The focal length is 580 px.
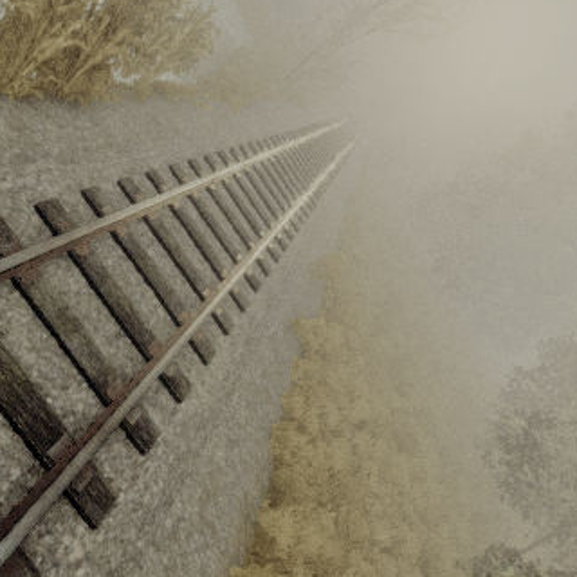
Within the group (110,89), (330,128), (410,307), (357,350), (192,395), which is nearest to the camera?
(192,395)

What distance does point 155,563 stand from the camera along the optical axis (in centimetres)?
458

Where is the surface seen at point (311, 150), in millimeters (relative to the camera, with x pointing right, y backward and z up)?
(700, -23520, 5361)

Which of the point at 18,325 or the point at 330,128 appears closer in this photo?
the point at 18,325

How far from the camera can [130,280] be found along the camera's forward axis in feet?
20.9

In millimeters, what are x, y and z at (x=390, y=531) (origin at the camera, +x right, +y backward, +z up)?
(1645, -9858, -4096)

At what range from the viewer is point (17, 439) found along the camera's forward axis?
3.81 meters

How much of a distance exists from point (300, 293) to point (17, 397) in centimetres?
880

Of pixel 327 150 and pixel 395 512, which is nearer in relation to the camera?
pixel 395 512

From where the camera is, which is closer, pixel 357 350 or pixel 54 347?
pixel 54 347

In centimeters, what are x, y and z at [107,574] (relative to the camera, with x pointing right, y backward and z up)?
(-132, -394, -209)

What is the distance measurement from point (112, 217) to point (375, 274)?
16.4m

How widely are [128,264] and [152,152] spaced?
10.6 feet

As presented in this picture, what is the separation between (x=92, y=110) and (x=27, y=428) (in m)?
5.76

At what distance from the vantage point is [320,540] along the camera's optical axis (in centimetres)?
739

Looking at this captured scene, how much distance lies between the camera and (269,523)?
6.87m

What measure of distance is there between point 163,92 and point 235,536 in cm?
991

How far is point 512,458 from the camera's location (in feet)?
49.0

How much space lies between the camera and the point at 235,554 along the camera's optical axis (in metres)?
5.81

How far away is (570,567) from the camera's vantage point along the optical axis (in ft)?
39.0

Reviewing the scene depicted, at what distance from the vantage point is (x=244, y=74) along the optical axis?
21960 millimetres

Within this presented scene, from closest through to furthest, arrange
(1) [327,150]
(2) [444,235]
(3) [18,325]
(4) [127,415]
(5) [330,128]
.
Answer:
(3) [18,325] < (4) [127,415] < (1) [327,150] < (5) [330,128] < (2) [444,235]
